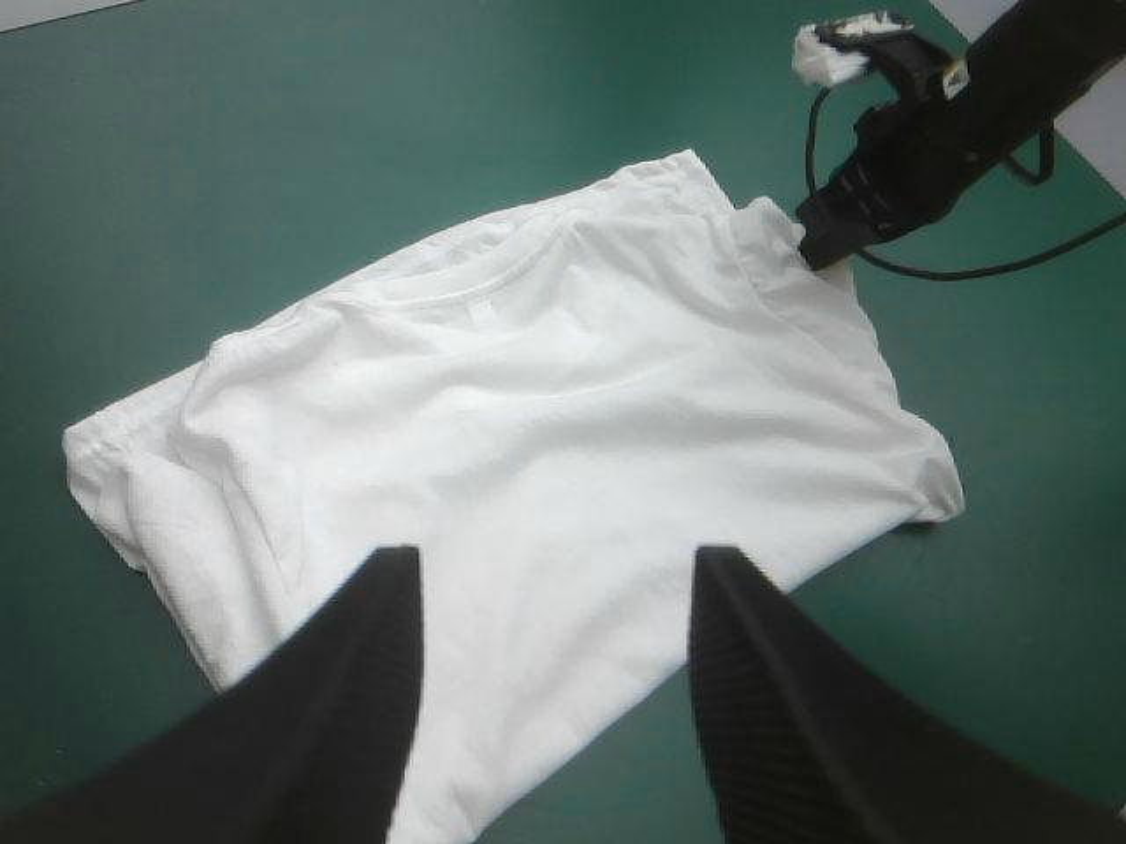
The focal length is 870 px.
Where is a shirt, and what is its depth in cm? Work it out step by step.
Position in the image: (528, 424)
Opposite edges: (209, 677), (809, 271)
Size in the image = sqrt((809 - 209)^2 + (677 - 271)^2) = 724 px
True size ≈ 42.8 cm
Distance from the camera = focal length * true size / size in the image = 870 * 42.8 / 724 = 51.4 cm
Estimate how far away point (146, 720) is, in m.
0.40
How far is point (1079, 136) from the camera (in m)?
0.72
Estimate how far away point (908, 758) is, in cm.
7.0
